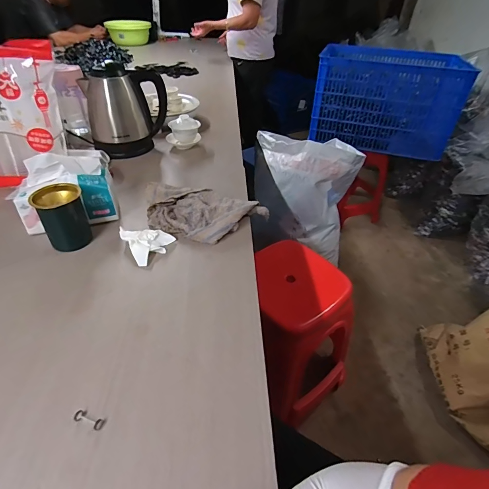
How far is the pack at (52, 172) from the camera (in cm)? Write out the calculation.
Edge pixels: (7, 199), (112, 180)
Physical span ≈ 20.1 cm
Span in the image = √((112 - 7)² + (199 - 180)²) = 107 px
Focal length ≈ 320 px
Depth = focal length × physical span / span in the image = 320 × 20.1 / 107 = 60.1 cm
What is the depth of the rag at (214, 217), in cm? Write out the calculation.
Edge pixels: (146, 196), (268, 217)
Physical span ≈ 24.6 cm
Span in the image = √((268 - 146)² + (217 - 196)²) = 124 px
Depth = focal length × physical span / span in the image = 320 × 24.6 / 124 = 63.5 cm
